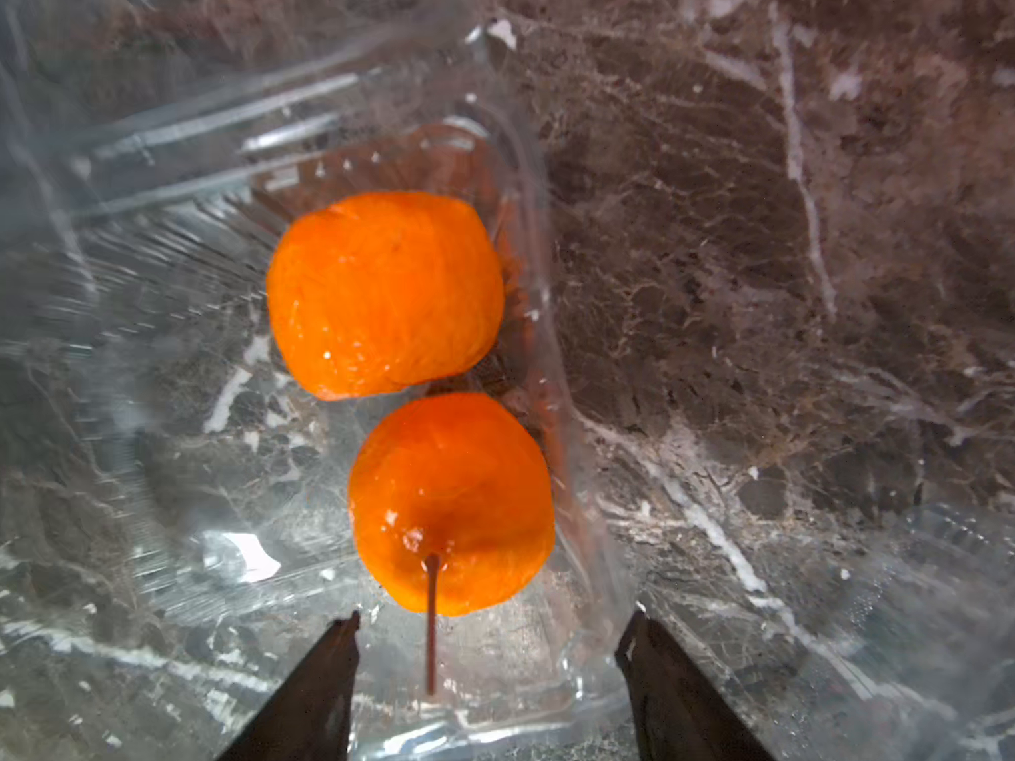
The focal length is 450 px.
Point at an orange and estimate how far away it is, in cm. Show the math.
Position in the image: (450, 476)
Edges: (352, 522), (550, 488)
Apparent size = √((550 - 352)² + (522 - 488)²) = 201 px
Real size ≈ 5.3 cm
Distance = focal length · real size / apparent size = 450 · 5.3 / 201 = 11.9 cm
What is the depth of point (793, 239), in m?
0.139
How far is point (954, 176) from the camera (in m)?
0.134
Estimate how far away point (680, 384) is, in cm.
14.7
